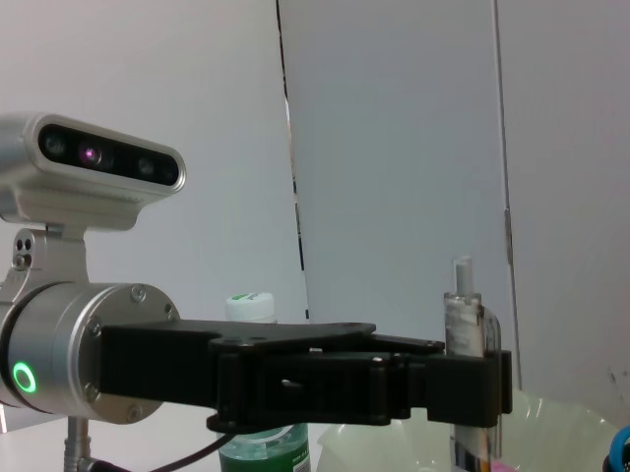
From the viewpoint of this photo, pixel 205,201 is 32 inches away.
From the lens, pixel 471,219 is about 22 inches away.
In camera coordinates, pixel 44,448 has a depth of 25 inches.
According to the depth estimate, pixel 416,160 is 24 inches from the camera.
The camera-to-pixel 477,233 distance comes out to 22 inches.
